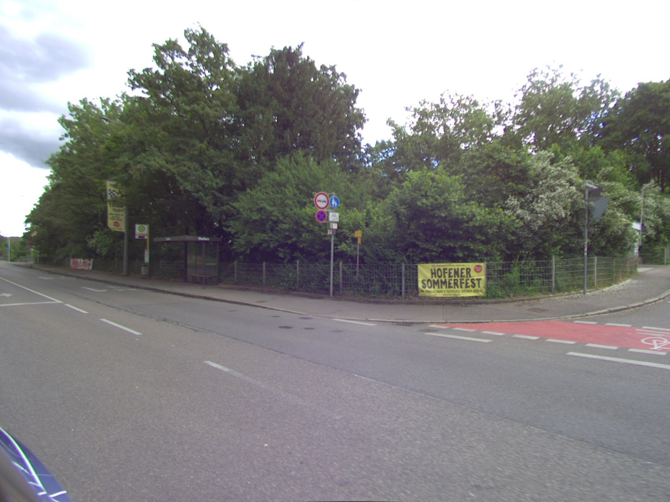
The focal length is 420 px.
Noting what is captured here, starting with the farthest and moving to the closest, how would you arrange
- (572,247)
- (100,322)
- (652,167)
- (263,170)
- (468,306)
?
(652,167) > (263,170) > (572,247) > (468,306) > (100,322)

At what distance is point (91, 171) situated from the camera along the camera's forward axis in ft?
119

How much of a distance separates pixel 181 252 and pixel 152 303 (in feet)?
42.6

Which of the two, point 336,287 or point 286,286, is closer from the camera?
point 336,287

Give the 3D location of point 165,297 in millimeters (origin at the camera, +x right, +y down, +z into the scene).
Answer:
(-7084, 1880, 17925)

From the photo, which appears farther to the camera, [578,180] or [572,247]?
[572,247]

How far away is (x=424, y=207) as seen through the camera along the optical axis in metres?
12.4

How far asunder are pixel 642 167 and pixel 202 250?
33951mm

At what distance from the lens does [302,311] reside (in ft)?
40.2

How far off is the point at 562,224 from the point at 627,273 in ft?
23.1

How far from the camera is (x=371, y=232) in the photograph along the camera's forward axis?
563 inches

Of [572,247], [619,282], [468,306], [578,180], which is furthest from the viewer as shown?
[619,282]

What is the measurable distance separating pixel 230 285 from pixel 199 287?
178cm

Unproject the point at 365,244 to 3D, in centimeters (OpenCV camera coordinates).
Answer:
(109, -23, 1470)

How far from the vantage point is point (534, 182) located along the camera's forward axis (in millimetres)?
14237

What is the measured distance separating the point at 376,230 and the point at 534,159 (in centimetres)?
575

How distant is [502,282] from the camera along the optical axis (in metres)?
14.0

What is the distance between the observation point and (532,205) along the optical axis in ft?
42.5

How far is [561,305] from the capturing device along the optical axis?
1131cm

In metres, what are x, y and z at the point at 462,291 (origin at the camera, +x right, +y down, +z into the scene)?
(3.87, 1.18, 12.46)

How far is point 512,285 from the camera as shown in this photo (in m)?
14.0

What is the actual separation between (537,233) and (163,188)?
86.1 ft
